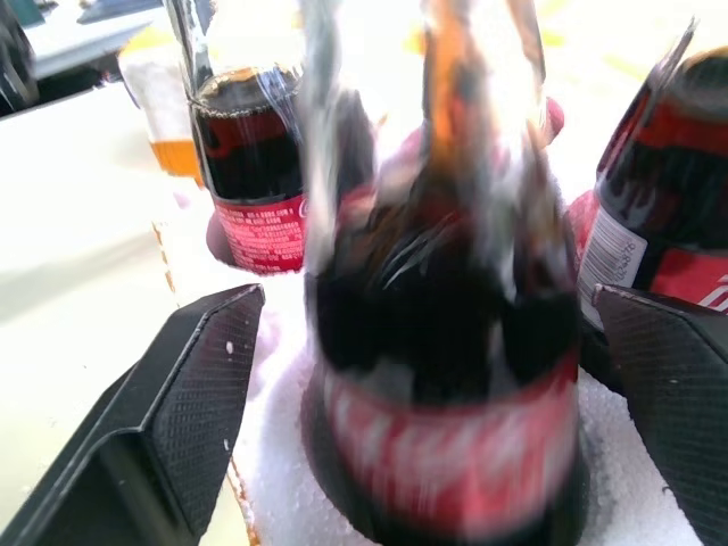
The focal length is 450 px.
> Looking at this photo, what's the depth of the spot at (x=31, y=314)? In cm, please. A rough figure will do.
29
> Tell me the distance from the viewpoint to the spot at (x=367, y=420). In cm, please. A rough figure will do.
7
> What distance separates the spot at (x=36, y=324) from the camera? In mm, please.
278
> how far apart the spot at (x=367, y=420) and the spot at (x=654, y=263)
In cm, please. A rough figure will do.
8
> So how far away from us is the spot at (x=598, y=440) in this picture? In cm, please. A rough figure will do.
9
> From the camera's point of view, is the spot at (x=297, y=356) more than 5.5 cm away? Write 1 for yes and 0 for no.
1
